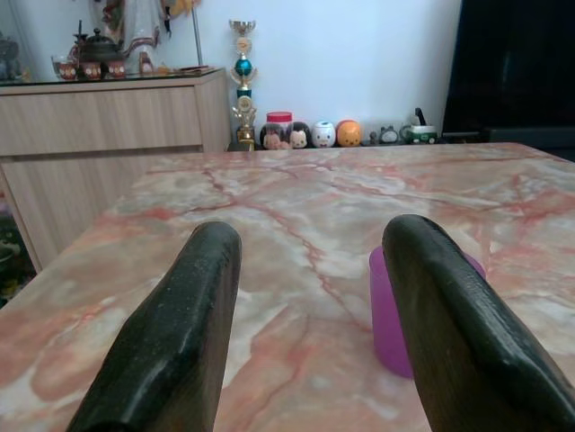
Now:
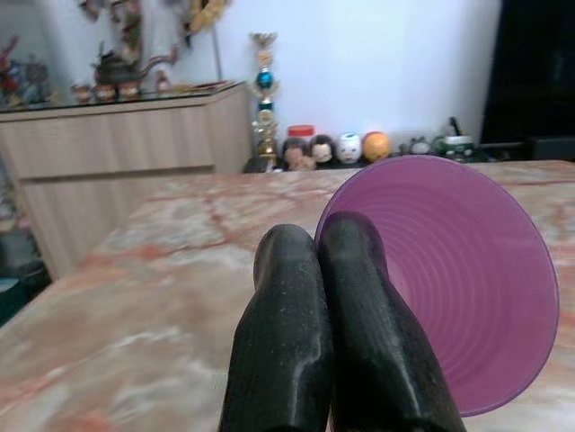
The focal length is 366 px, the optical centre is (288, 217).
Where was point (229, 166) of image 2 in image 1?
[214, 147]
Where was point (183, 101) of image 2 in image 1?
[173, 81]
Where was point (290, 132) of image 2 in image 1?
[269, 118]
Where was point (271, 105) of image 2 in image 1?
[249, 92]
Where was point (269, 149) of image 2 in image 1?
[247, 135]
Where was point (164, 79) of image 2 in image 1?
[148, 61]
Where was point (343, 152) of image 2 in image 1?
[318, 138]
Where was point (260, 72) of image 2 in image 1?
[240, 59]
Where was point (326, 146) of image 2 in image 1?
[302, 132]
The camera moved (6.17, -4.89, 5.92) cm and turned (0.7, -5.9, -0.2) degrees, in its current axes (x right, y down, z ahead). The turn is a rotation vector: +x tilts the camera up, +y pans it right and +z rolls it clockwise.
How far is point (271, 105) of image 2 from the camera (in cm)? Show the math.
In image 1: (249, 92)
Lens distortion: small
With the camera's turn undone = (249, 92) rotated by (-0.7, 5.9, 0.2) degrees = (287, 98)
Disparity in x = 287 - 271 = 16 px
Pixels from centre = 287 - 288 = -1 px
Depth = (focal length · move right - pixels from centre · move ahead) / disparity = (366 · 6.17 - (-1) · 5.92) / 16 = (2258.22 - (-5.92)) / 16 = 2264.14 / 16 = 141.5 cm
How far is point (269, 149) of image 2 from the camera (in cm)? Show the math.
In image 1: (247, 135)
Lens distortion: small
With the camera's turn undone = (247, 135) rotated by (-0.7, 5.9, 0.2) degrees = (285, 140)
Disparity in x = 285 - 269 = 16 px
Pixels from centre = 285 - 288 = -3 px
Depth = (focal length · move right - pixels from centre · move ahead) / disparity = (366 · 6.17 - (-3) · 5.92) / 16 = (2258.22 - (-17.76)) / 16 = 2275.98 / 16 = 142.2 cm
